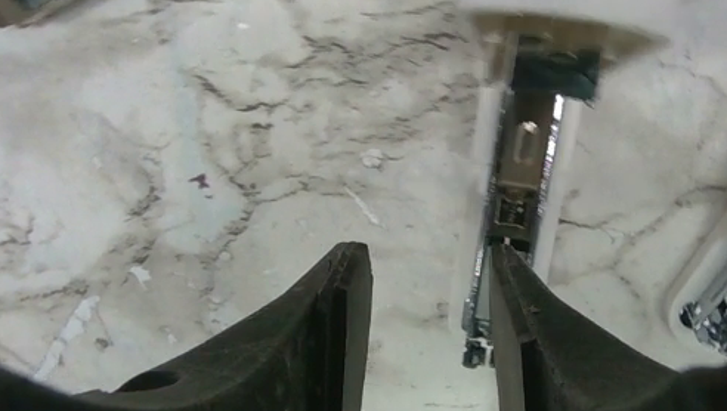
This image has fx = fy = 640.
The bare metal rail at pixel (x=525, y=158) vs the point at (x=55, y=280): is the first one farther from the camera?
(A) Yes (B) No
B
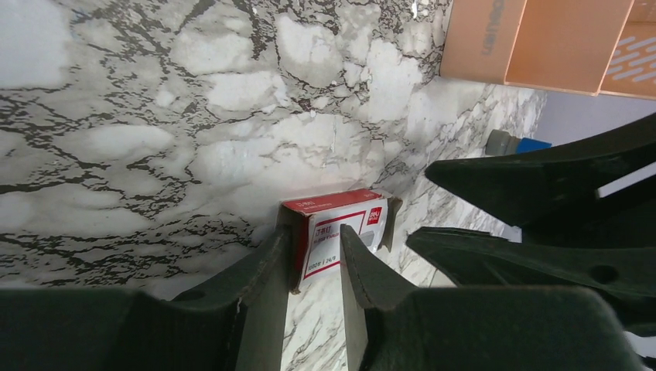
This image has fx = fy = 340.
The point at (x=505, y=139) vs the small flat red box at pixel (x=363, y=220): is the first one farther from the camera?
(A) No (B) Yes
B
